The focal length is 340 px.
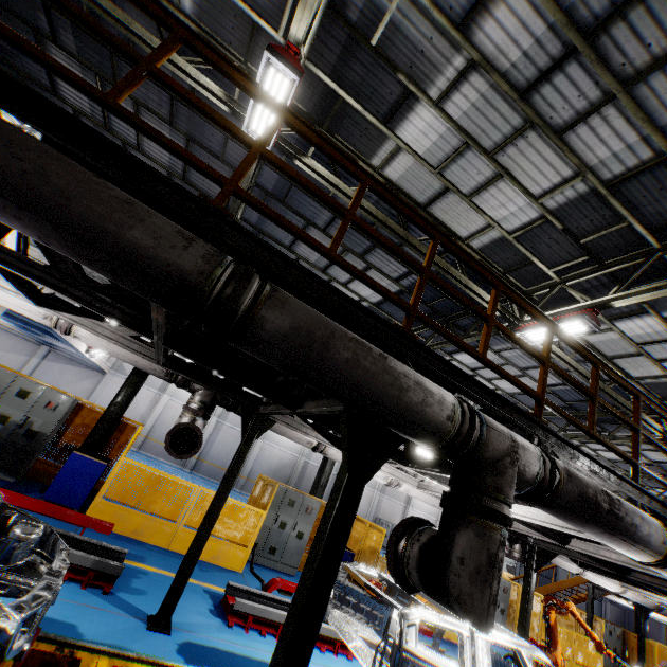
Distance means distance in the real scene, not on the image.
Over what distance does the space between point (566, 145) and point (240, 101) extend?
6.56 meters

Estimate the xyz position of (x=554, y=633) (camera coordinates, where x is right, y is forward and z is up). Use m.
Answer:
(5.95, 9.18, -8.09)

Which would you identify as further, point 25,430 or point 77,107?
point 77,107

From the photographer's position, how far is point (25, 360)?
22011 millimetres

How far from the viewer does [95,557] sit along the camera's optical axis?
5377 millimetres

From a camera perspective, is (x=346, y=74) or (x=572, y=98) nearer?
(x=572, y=98)

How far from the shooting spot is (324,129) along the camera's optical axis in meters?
7.23

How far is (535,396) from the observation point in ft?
12.8

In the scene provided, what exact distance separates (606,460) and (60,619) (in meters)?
21.9

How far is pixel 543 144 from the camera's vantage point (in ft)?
19.7

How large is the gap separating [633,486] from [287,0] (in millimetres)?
8861

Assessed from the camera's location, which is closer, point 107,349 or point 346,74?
point 107,349

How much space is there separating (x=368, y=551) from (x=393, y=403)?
35.8 feet

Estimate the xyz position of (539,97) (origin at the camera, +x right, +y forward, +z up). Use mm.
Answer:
(3300, 5437, 3768)

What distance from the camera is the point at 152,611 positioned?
17.6ft

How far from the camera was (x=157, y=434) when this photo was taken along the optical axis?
24.3 meters

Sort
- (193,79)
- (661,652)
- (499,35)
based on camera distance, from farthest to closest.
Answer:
(661,652) > (193,79) > (499,35)

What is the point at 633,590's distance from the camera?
9.74m

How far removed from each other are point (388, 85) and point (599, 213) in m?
4.78

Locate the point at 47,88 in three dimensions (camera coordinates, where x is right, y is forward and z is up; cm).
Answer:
(-793, 933, 679)

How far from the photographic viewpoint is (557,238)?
7505 mm

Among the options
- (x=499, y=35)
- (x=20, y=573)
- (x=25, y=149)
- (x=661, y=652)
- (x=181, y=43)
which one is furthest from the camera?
(x=661, y=652)

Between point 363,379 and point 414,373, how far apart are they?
49cm
